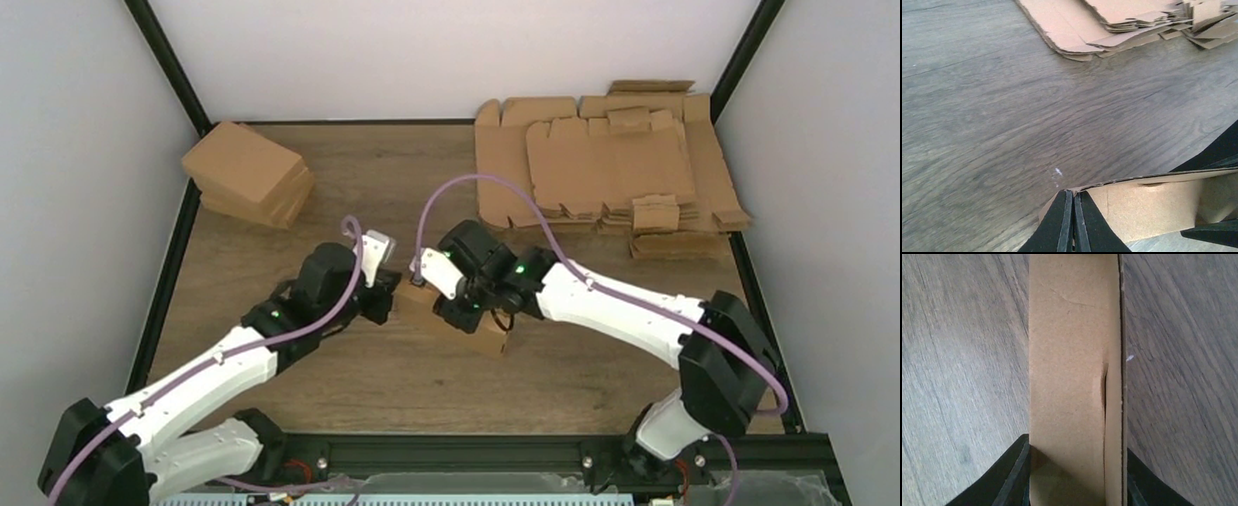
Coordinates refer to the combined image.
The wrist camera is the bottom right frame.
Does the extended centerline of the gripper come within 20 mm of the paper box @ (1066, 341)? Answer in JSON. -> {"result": false}
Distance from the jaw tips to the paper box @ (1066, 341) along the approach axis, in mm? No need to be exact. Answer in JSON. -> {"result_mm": 6}
